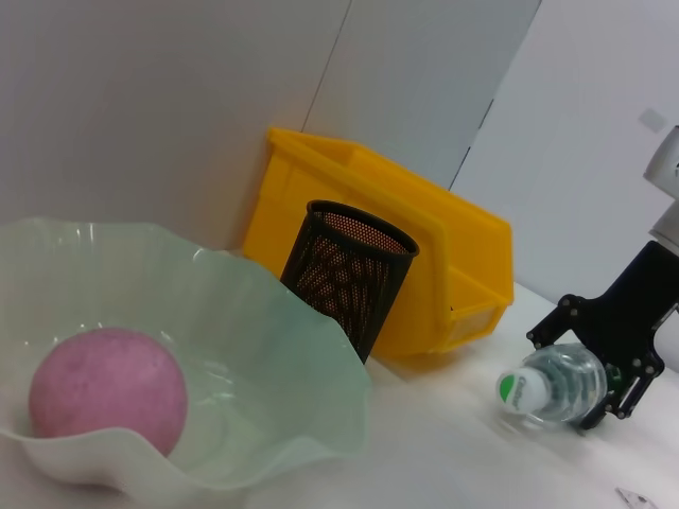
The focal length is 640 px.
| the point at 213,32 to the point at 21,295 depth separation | 11 centimetres |
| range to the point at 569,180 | 86 centimetres |
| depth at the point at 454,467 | 41 centimetres |
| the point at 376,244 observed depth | 48 centimetres |
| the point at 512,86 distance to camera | 88 centimetres |
